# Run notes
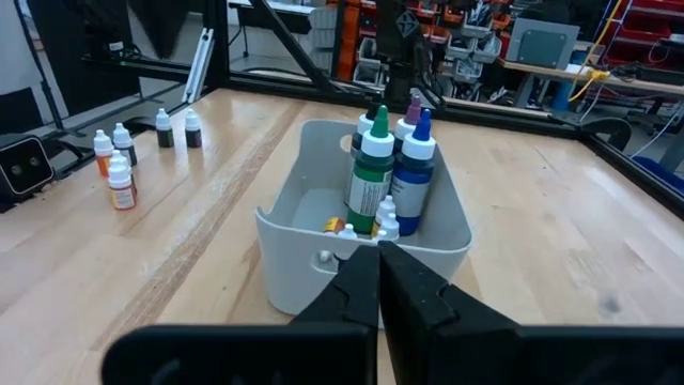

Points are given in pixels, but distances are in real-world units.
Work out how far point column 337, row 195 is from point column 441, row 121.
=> 37.7 centimeters.
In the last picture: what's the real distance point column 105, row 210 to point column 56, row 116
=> 225.1 centimeters.
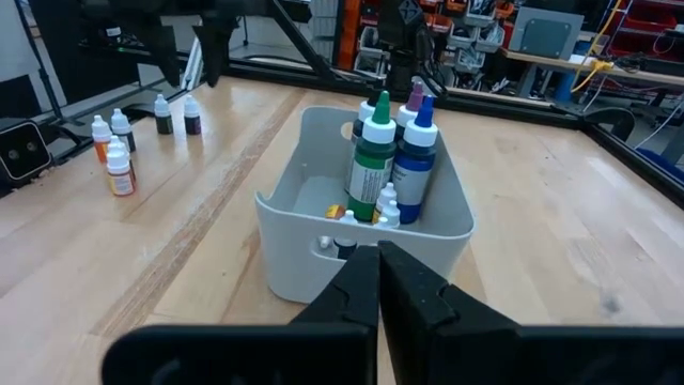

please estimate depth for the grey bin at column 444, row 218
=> 27.5 centimeters.
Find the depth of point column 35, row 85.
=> 188.0 centimeters.
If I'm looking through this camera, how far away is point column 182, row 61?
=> 65.9 centimeters.
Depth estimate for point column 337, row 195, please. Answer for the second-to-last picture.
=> 39.3 centimeters.
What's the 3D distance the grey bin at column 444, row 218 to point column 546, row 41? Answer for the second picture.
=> 200.7 centimeters.
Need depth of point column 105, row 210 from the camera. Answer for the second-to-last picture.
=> 32.4 centimeters.
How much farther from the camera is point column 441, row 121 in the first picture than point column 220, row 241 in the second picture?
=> 39.2 centimeters.
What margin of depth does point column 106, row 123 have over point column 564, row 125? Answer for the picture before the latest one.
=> 148.6 centimeters.
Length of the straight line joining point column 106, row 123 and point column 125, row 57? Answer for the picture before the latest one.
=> 182.9 centimeters.
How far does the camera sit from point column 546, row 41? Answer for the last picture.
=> 182.3 centimeters.
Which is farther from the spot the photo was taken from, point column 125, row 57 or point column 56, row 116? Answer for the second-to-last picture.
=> Point column 56, row 116.
